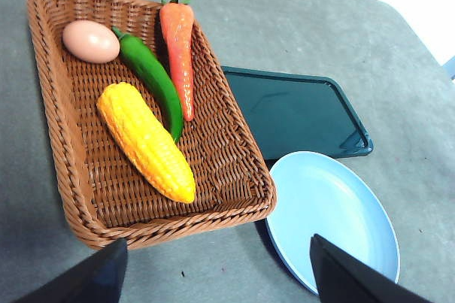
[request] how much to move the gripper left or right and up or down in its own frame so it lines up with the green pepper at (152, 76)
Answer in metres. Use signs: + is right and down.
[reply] -0.08, -0.03
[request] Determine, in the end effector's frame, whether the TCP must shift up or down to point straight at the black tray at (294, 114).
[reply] down
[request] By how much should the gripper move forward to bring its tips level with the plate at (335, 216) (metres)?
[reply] 0.30
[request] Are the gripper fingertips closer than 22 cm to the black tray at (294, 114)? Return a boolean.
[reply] false
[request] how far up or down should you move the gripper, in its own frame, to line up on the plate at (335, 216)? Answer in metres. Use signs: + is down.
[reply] 0.16
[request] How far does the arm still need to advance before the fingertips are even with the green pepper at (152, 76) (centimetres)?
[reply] 30
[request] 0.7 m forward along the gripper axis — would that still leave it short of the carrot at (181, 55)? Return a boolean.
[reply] false
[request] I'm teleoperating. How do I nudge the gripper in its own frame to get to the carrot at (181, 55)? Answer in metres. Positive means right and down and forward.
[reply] -0.05, -0.05, 0.32
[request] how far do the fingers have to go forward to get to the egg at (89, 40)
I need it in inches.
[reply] 11
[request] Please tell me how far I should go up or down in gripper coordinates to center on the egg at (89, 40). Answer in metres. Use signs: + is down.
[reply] -0.07
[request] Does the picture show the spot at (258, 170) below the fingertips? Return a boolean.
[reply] false
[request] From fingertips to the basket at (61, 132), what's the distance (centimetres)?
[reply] 21
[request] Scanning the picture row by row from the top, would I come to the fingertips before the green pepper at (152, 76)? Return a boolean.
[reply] false
